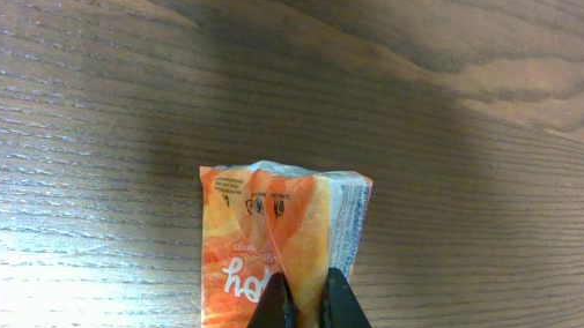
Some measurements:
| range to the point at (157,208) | 0.139 metres |
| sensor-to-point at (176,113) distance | 0.141 metres |
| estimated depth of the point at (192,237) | 0.145 metres |
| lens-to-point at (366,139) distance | 0.175 metres |
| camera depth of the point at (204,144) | 0.145 metres |
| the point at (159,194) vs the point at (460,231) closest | The point at (159,194) |
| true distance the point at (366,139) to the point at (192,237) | 0.089 metres |
